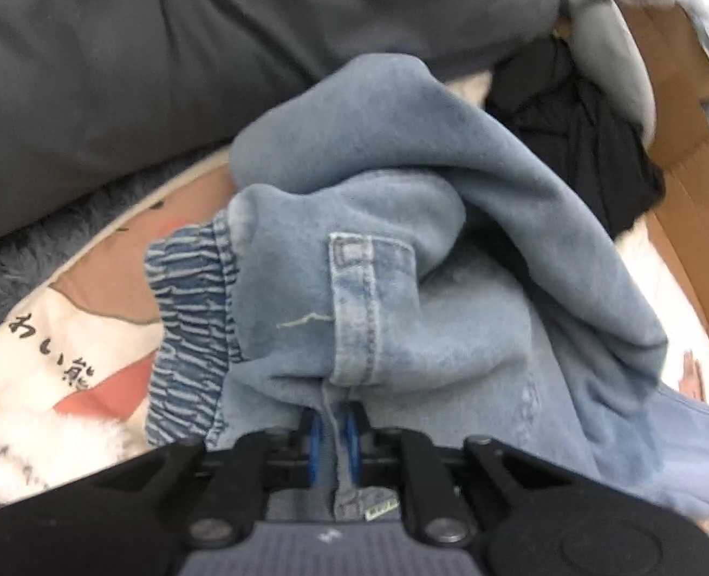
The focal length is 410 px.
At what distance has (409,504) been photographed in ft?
0.215

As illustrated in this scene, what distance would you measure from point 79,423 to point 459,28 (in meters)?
0.442

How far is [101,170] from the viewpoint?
220 mm

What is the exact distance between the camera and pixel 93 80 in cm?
17.5

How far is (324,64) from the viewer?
0.284 metres

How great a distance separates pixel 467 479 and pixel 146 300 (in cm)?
25.5

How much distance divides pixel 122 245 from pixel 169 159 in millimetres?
77

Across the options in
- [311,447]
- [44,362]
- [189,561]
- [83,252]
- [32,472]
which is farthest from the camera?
[83,252]

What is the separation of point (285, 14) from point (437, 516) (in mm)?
298

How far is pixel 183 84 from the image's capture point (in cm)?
22.9

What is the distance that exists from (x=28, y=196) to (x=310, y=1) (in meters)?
0.233

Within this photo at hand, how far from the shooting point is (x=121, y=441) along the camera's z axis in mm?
202

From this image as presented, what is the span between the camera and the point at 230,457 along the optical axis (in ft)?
0.273

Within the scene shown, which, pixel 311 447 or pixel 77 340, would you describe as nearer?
pixel 311 447

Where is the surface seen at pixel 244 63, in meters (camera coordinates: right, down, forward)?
(-0.076, -0.163, 0.247)

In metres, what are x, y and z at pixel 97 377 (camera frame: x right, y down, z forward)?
(-0.174, 0.059, 0.225)

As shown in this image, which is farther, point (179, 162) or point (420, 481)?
point (179, 162)

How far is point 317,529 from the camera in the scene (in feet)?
0.187

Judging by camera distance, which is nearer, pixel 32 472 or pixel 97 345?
pixel 32 472

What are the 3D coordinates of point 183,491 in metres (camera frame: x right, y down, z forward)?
(-0.037, 0.044, 0.072)

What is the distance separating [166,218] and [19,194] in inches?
4.86

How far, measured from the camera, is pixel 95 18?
0.494ft

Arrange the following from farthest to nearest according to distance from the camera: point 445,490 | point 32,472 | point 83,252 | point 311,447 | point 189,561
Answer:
point 83,252 → point 32,472 → point 311,447 → point 445,490 → point 189,561
